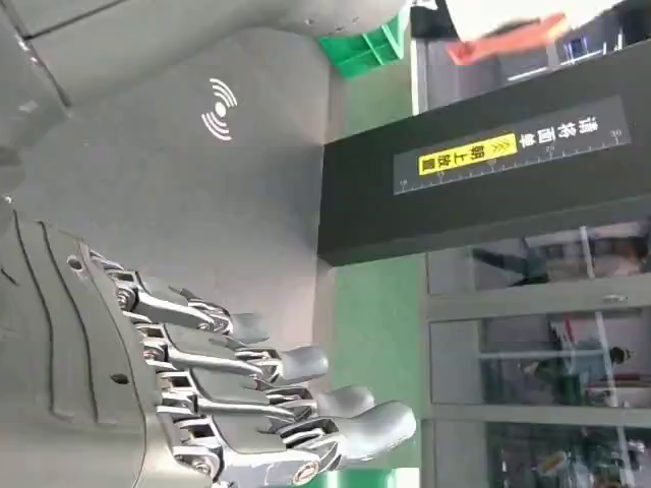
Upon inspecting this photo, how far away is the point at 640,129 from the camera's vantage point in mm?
363

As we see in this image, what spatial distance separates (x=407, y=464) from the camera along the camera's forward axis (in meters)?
0.633

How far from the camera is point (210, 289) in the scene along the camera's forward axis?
326mm

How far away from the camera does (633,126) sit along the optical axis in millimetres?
366

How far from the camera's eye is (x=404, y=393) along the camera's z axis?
0.656 metres

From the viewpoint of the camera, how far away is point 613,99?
0.383 meters
